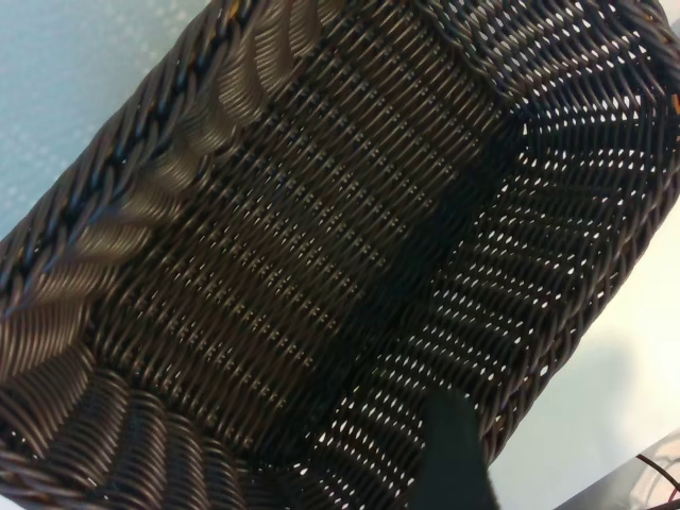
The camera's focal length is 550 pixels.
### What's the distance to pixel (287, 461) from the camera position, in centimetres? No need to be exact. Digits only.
24

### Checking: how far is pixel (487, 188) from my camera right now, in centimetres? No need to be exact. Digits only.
26

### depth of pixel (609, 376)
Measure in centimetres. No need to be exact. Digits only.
32

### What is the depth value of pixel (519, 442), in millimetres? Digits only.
301

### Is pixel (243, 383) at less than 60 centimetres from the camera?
Yes.

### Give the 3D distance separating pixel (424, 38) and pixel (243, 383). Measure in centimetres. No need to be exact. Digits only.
17

